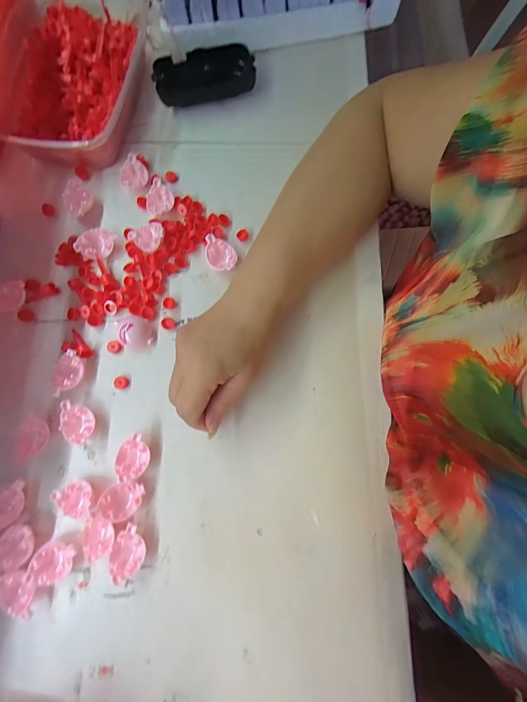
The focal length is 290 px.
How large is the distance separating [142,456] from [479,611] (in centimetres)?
25.9

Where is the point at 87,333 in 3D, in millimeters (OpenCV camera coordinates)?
(-173, -17, 280)

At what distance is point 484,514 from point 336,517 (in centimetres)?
11.0

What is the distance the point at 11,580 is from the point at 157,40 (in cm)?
55.9

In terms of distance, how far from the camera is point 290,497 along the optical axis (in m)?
0.25

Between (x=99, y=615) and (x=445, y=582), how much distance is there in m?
0.27

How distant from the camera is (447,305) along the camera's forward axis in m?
0.22

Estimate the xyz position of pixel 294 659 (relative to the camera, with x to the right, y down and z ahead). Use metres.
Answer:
(0.025, 0.244, 0.226)

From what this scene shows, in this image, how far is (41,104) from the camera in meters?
0.31

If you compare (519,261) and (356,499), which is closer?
(519,261)

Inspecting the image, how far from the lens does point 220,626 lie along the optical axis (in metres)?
0.23

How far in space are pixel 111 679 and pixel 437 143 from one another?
0.52 meters

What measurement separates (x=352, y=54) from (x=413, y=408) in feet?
1.53

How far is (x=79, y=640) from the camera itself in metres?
0.23

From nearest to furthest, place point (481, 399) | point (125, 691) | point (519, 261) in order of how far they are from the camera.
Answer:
point (519, 261) → point (481, 399) → point (125, 691)

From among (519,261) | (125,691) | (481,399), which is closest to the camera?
(519,261)

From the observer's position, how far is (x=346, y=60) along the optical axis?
0.39m

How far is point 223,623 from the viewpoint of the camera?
232mm

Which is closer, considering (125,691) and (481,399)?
(481,399)

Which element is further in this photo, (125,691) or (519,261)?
(125,691)

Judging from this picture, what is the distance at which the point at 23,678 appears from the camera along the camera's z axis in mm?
227

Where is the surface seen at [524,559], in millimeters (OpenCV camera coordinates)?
(143, 114, 157)

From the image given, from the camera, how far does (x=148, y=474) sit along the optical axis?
0.26m
